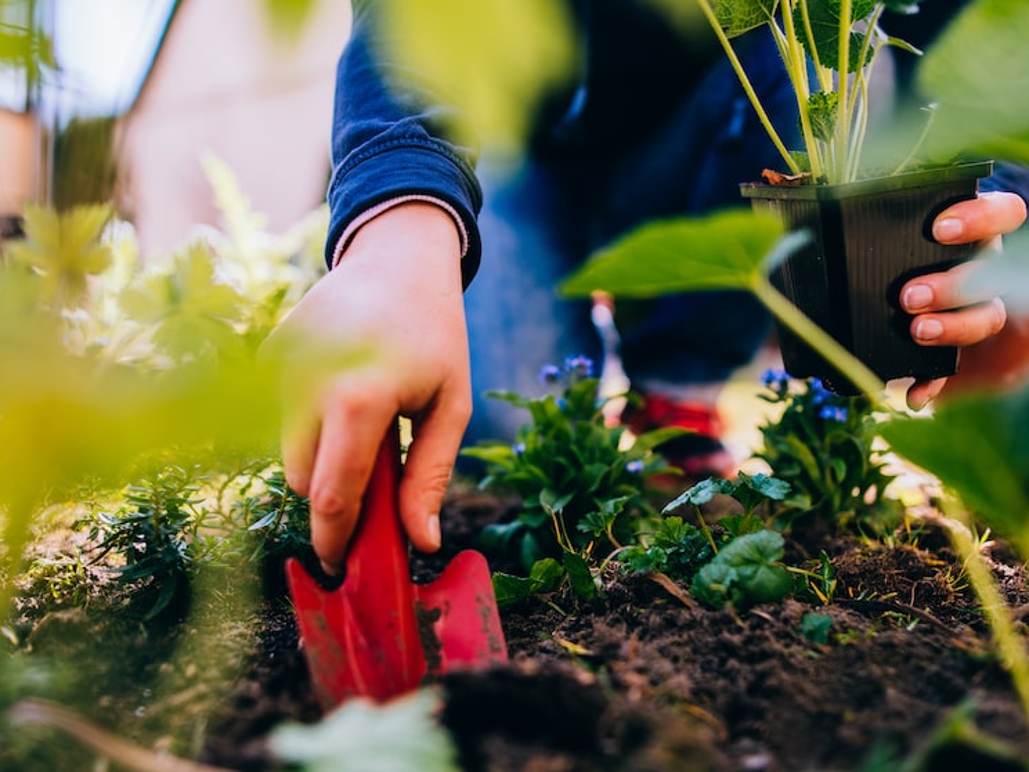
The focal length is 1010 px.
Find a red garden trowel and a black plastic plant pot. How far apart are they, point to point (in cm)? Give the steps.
Red garden trowel: at (393, 606), depth: about 41.7 cm
Black plastic plant pot: at (866, 266), depth: about 48.8 cm
Offset in the image plane: about 26.3 cm
Depth offset = 48.8 - 41.7 = 7.1 cm
Distance = sqrt(offset in the image plane^2 + depth offset^2) = sqrt(26.3^2 + 7.1^2) = 27.2 cm
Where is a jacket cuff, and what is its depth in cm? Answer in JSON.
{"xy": [403, 181], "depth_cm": 50.4}
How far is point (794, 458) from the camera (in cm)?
59.1
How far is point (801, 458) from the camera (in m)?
0.58
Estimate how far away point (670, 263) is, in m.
0.33
